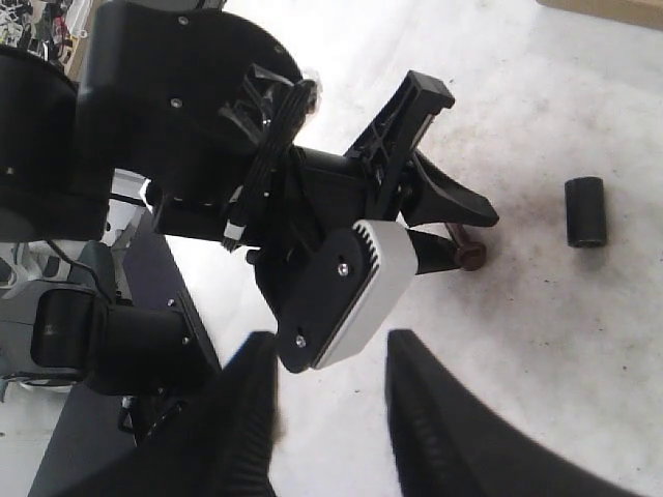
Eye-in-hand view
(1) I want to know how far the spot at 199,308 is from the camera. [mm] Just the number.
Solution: 604
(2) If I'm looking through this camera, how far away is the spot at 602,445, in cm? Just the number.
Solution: 24
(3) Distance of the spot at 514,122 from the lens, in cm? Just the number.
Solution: 32
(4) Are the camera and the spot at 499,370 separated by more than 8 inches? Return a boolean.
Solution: True
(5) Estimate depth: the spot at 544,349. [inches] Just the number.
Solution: 11
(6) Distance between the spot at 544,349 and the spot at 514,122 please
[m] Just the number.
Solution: 0.14
